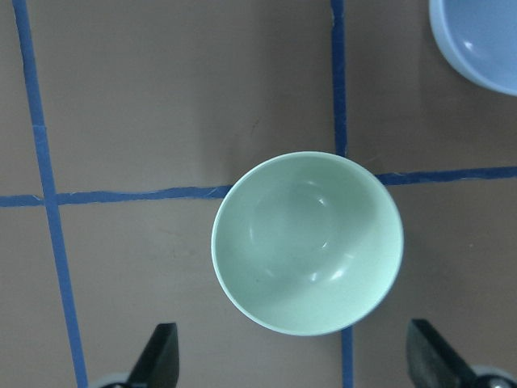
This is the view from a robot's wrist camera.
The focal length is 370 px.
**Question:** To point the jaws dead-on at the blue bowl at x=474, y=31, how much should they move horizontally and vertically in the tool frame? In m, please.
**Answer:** 0.147 m right, 0.165 m up.

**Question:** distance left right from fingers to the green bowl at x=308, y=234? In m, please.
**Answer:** 0.025 m right.

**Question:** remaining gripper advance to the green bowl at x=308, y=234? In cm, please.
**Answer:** 14.7 cm.

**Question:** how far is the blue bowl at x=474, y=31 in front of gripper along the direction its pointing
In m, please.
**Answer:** 0.140 m.

